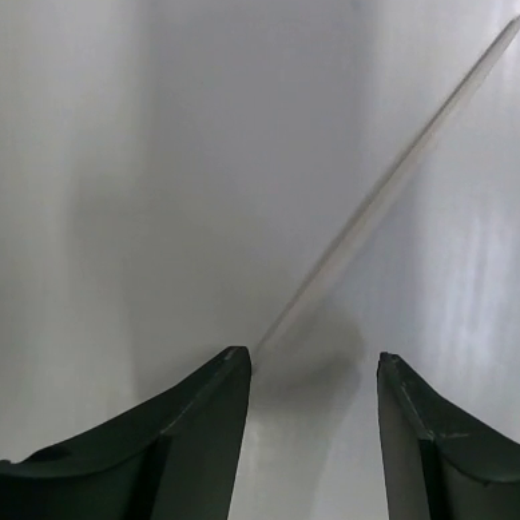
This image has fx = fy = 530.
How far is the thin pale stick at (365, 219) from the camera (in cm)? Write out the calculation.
Actual size ≈ 12.5 cm
Opposite edges: (254, 368), (518, 16)
Apparent size = √((518 − 254)² + (368 − 16)²) = 440 px
Distance = focal length × actual size ÷ apparent size = 530 × 12.5 ÷ 440 = 15.1 cm
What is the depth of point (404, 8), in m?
0.139
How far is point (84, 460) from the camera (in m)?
0.071
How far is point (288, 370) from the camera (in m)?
0.159
